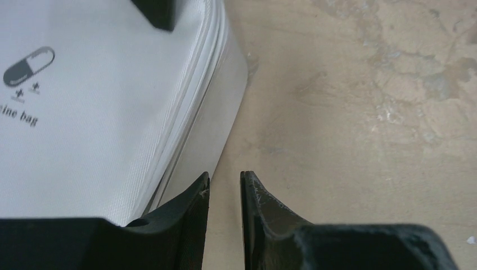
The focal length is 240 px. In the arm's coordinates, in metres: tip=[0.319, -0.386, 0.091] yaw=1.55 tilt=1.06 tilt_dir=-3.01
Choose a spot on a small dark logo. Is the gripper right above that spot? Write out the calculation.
Small dark logo: pixel (23, 70)
Going straight down, the gripper lands at: (253, 181)
Error right in the image ≈ -0.151 m
Error up in the image ≈ 0.077 m
Image right, in the arm's axes = (cos(yaw), sin(yaw)) = (cos(1.55), sin(1.55)) = (0.021, 1.000)
Image up, in the arm's axes = (-sin(yaw), cos(yaw)) = (-1.000, 0.021)
Move = error right * image right + error up * image up = -0.151 * (0.021, 1.000) + 0.077 * (-1.000, 0.021) = (-0.080, -0.149) m
Target = tip + move = (0.319, -0.386) + (-0.080, -0.149) = (0.239, -0.535) m
Distance to move = sqrt((-0.080)^2 + (-0.149)^2) = 0.169 m
Lined up (within 0.02 m)? 0.169 >= 0.02, so no
